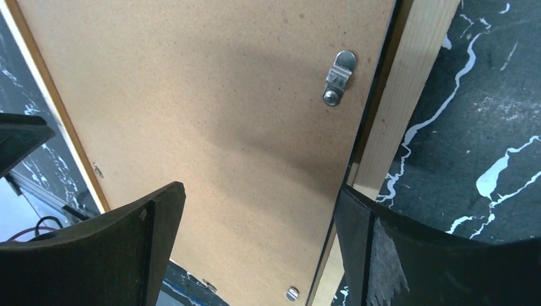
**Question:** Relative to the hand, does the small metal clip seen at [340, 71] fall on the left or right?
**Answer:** Right.

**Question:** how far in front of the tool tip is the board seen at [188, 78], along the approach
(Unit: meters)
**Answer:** 0.081 meters.

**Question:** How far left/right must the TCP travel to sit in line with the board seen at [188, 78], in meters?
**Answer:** Left: 0.048 meters.

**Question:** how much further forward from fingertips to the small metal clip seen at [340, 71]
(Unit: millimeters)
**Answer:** 39 millimeters.

